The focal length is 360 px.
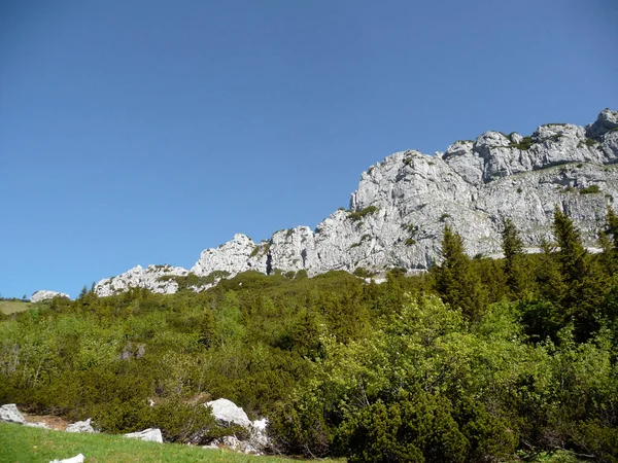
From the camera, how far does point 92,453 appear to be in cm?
1628

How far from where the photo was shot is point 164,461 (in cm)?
1603

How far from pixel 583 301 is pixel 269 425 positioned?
34.9 metres

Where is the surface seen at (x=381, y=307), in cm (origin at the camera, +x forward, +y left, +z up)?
(6662, -1335, -1392)

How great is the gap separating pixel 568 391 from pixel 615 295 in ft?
70.5

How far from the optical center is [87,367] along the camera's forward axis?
55.3m

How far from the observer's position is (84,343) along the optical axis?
61188 mm

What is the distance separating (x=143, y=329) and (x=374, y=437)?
74.7 meters

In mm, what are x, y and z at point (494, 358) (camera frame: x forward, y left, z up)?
(23719, -12168, -8325)

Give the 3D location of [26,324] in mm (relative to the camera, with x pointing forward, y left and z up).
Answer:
(78500, 61242, -20191)

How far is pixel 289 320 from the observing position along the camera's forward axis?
70625mm

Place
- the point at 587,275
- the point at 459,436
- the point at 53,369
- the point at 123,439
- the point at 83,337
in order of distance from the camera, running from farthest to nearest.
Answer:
the point at 83,337
the point at 53,369
the point at 587,275
the point at 123,439
the point at 459,436

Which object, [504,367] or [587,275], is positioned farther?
[587,275]

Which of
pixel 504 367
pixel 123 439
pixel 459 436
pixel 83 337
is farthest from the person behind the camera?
pixel 83 337

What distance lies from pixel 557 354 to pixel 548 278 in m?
22.9

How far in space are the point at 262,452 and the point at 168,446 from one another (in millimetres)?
10015

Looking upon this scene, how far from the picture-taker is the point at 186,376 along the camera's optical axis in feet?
140

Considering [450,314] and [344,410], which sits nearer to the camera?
[344,410]

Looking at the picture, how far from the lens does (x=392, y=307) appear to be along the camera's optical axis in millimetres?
62031

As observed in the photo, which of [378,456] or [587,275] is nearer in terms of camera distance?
[378,456]

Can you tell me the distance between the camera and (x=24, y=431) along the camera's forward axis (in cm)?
1941

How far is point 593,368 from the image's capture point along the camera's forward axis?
68.6 ft

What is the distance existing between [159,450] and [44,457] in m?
4.75
